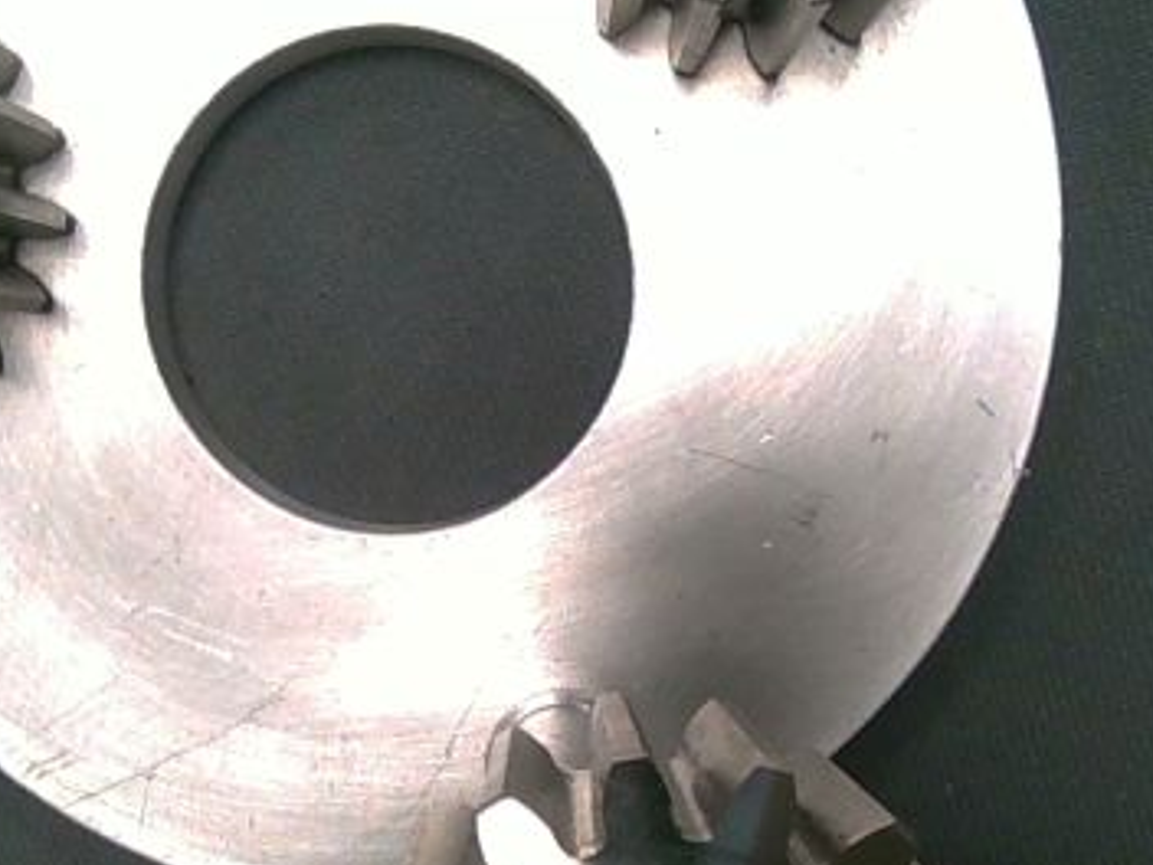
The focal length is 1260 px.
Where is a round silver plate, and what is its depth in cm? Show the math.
Position in the image: (244, 683)
Edge pixels: (7, 345), (1033, 415)
Apparent span = √((1033 - 7)² + (415 - 345)²) = 1028 px
Real span ≈ 10.8 cm
Depth = focal length · real span / apparent span = 1260 · 10.8 / 1028 = 13.2 cm
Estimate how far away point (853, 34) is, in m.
0.121
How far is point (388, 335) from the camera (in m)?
0.137
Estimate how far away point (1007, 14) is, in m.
0.124
